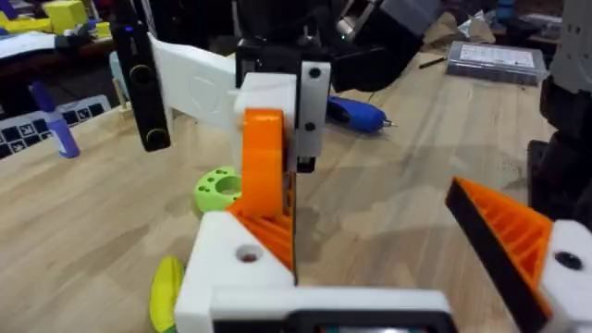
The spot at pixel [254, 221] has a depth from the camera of 6 in.
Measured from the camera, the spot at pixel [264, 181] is 6 in away.
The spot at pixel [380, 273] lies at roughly 13 in from the camera.
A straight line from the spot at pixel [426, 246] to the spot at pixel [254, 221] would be 11 in long.
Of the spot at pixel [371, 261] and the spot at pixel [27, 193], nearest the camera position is the spot at pixel [371, 261].
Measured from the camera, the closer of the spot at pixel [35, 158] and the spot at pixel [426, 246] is the spot at pixel [426, 246].
